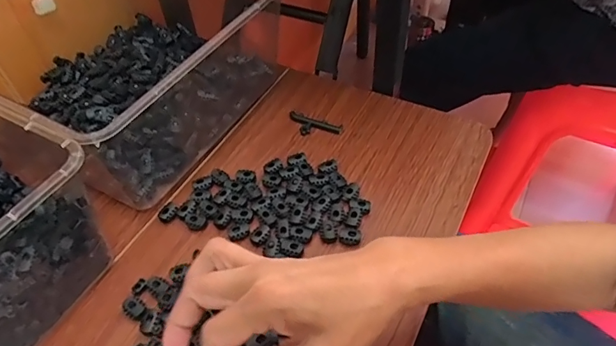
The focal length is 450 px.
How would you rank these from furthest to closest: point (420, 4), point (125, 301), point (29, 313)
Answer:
point (420, 4) > point (125, 301) > point (29, 313)

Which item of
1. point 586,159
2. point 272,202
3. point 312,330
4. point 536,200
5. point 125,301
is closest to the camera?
point 312,330

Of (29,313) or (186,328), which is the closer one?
(186,328)

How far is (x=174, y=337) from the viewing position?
0.28 metres

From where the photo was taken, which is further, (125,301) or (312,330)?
(125,301)

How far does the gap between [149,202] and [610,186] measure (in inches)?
43.38

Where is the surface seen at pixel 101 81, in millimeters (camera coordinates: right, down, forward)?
(-244, -108, 536)

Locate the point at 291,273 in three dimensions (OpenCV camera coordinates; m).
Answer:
(-0.010, 0.059, 0.268)

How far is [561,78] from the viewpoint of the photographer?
2.210 feet

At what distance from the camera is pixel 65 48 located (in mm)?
605

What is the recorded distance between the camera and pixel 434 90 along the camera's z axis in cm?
81.2

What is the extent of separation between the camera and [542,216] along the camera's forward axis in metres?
1.19

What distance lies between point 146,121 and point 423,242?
0.34 m

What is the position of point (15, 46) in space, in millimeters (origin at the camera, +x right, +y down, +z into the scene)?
(-362, -157, 561)

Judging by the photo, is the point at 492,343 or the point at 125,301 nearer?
the point at 125,301

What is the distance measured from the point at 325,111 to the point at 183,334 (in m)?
0.34

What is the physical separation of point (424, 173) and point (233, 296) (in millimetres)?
291

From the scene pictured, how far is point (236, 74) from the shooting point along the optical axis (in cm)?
56.5

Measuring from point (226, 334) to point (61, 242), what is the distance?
0.675 ft

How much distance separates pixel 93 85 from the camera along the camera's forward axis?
0.54 metres

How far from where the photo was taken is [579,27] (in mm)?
570

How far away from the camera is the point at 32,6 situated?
553 mm

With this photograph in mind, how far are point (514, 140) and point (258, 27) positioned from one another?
0.48 meters
